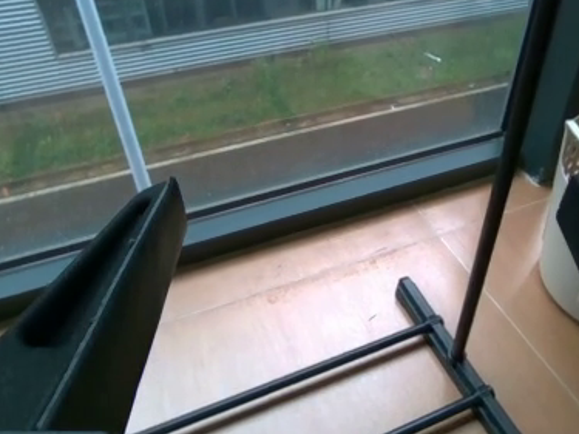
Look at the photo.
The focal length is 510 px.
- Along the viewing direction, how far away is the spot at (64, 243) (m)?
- Approximately 1.107m.
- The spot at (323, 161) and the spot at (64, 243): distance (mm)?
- Approximately 595mm.
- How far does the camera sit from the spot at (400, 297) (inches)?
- Approximately 39.9in.
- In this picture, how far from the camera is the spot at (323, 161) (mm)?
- Approximately 1209mm.
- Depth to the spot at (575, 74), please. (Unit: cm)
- Approximately 106.0cm.
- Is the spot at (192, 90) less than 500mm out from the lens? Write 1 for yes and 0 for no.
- 0
